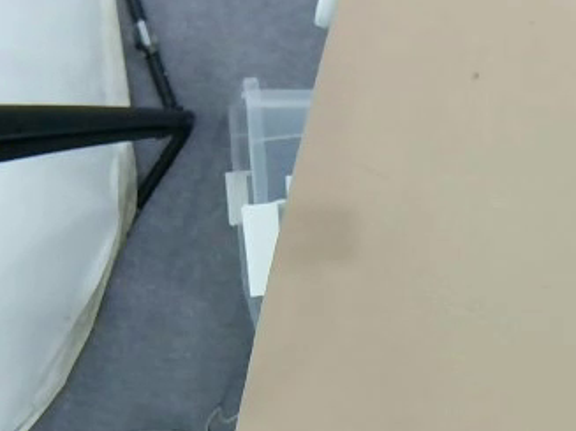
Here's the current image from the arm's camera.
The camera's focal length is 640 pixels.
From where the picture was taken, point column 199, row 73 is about 1.122 meters away.
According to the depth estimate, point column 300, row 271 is 0.334 meters from the camera.
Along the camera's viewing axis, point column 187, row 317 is 1.191 meters out.
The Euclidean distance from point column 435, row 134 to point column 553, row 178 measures 0.067 meters.
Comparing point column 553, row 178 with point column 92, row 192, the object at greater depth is point column 92, row 192.
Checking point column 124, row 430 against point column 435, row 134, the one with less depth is point column 435, row 134.
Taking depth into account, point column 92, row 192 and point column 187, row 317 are 0.317 meters apart.
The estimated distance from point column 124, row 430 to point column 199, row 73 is 0.719 meters.
